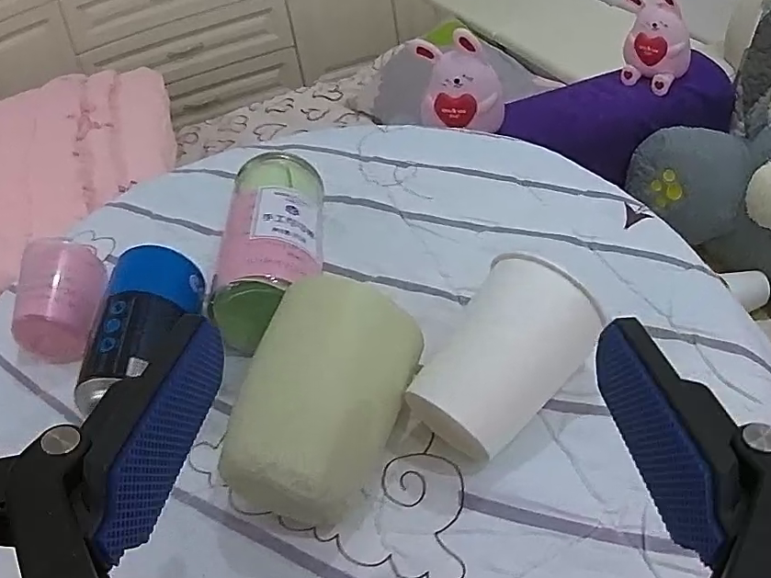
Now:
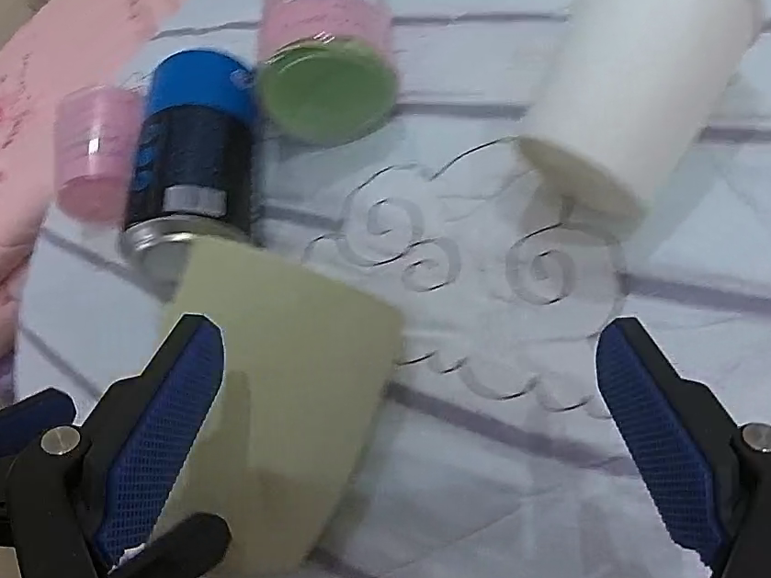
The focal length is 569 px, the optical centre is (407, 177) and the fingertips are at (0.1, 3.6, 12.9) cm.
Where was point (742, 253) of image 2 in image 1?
[557, 490]
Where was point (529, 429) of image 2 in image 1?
out of view
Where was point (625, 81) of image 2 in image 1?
[492, 368]
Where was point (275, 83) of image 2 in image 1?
[226, 301]
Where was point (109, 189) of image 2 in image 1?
[63, 335]
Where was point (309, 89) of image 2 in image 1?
[251, 312]
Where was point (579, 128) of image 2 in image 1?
[453, 397]
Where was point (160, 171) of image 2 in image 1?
[125, 342]
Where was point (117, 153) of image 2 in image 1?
[74, 306]
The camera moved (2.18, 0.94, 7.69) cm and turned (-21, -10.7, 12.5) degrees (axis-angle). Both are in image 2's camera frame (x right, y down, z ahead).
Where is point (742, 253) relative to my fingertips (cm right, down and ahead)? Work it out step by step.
Match in image 1: (557, 490)
Lens distortion: too large to triangulate
Depth ≈ 16.6 cm
Right of the camera ≈ 11.3 cm
Down from the camera ≈ 2.6 cm
Offset = (right, down, depth) - fingertips = (11.3, 2.6, 16.6) - (0.1, 3.6, 12.9) = (11.2, -1.0, 3.7) cm
Between the fingers? no
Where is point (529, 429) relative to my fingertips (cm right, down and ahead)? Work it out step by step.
Match in image 1: out of view, so can't triangulate
Depth ≈ 16.8 cm
Right of the camera ≈ 4.0 cm
Down from the camera ≈ 8.2 cm
Offset = (right, down, depth) - fingertips = (4.0, 8.2, 16.8) - (0.1, 3.6, 12.9) = (3.9, 4.6, 3.9) cm
Between the fingers? no
